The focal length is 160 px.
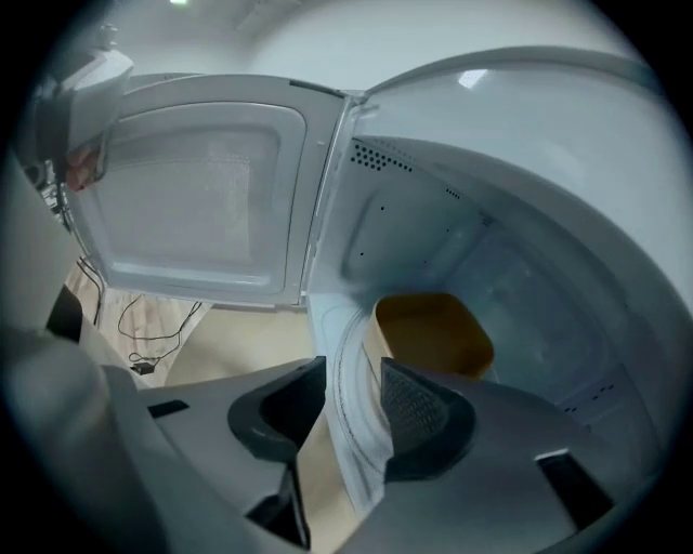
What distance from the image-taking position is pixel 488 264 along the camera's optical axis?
22.7 centimetres

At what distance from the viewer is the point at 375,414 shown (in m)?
0.130

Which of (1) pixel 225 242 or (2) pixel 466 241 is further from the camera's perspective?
(2) pixel 466 241

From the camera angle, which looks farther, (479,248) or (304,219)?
(479,248)

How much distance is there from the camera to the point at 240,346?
176 millimetres

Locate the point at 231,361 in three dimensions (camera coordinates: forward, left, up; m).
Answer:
(0.161, 0.144, -0.102)

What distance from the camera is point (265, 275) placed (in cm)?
18.5

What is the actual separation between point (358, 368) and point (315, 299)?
9.9 cm

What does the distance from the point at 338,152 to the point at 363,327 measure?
0.615 feet

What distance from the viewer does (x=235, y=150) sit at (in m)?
0.095

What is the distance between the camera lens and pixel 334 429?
12.1 cm

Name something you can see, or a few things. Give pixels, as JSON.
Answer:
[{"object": "tan container", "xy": [428, 335]}, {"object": "glass turntable", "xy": [351, 399]}]

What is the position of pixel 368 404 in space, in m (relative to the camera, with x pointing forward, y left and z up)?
(0.136, -0.019, -0.124)

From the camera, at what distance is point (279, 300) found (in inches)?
8.33

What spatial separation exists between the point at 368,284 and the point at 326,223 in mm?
122

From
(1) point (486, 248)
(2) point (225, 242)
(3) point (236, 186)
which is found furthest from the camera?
(1) point (486, 248)

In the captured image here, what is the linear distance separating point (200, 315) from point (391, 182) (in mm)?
283

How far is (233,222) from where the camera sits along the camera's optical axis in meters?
0.136
